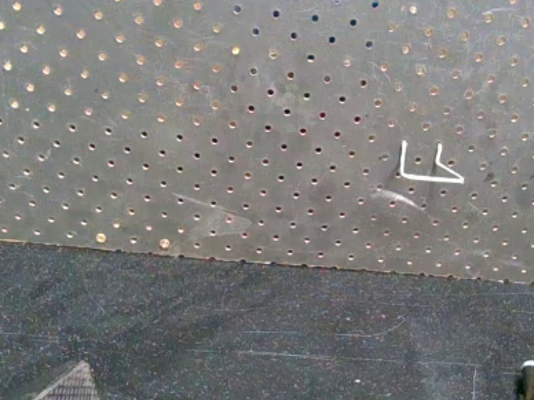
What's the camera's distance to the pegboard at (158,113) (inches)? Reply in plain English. From where the picture was taken, the pegboard at (158,113) is about 12.6 in away.
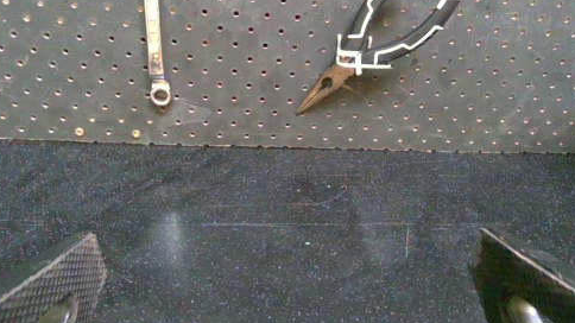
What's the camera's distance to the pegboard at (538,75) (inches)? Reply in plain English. From where the picture was taken, the pegboard at (538,75) is about 14.5 in away.
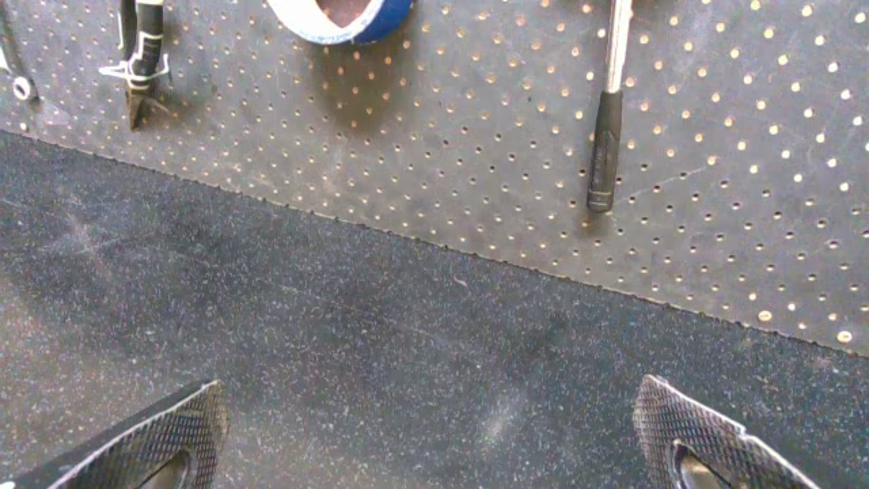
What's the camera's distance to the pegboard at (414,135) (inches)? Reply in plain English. From where the picture was taken, the pegboard at (414,135) is about 13.6 in away.
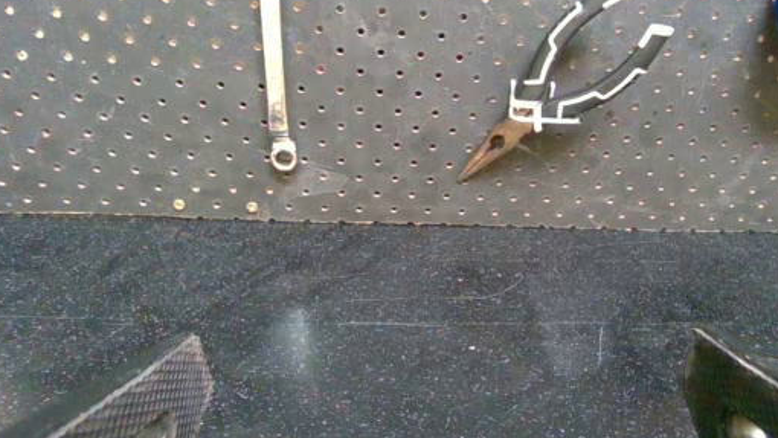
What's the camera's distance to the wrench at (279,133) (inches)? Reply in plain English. From where the picture was taken, the wrench at (279,133) is about 13.3 in away.
